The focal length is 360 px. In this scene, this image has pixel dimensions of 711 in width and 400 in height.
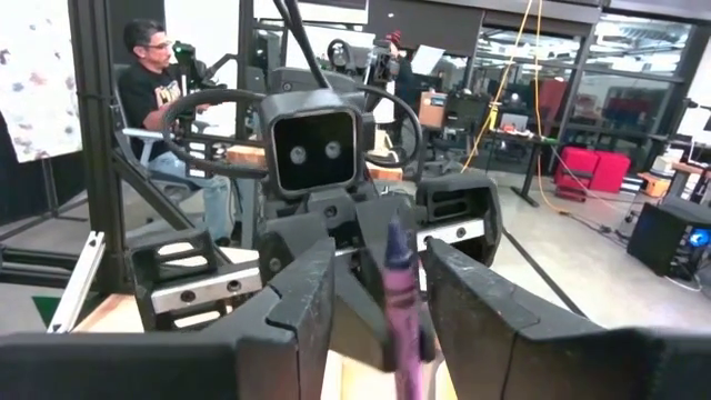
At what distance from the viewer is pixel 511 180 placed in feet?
13.111

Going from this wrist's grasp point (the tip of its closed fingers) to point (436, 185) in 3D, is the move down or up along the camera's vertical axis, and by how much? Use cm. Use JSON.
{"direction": "up", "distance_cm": 2.6}

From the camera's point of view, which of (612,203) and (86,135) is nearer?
(86,135)

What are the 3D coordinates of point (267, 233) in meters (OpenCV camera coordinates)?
(-0.037, 0.015, 0.154)

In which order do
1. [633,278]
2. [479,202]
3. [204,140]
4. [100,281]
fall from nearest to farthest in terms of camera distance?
[479,202] < [100,281] < [204,140] < [633,278]

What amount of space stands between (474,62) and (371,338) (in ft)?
13.774

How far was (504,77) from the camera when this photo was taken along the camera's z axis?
3.795m

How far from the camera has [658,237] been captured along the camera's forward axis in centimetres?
270.0

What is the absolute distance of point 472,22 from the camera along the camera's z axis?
371.5 cm

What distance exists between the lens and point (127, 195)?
1.849 feet

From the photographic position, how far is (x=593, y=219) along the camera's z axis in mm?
3483

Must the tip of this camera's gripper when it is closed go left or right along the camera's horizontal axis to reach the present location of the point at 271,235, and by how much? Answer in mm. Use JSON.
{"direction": "left", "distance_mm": 45}

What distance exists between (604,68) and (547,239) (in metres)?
2.223

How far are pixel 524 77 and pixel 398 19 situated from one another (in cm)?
149.1

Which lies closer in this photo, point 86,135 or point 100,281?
point 86,135

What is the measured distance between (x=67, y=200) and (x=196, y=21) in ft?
6.081

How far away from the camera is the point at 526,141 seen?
12.074ft

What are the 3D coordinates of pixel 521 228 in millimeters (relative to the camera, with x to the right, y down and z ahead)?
(1496, 265, 3207)

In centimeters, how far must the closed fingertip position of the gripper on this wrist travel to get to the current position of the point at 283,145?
9.3

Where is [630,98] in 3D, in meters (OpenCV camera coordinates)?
(3.023, -1.094, 3.900)

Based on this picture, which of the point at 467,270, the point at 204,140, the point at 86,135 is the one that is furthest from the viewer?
the point at 204,140

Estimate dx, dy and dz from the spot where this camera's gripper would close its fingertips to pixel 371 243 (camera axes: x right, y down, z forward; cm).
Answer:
(-0.3, 0.1, 4.4)

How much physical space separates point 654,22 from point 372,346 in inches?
204.54

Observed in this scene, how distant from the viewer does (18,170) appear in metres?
2.310

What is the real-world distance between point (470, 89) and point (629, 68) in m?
1.758

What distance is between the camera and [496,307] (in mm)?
67

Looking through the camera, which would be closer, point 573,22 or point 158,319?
point 158,319
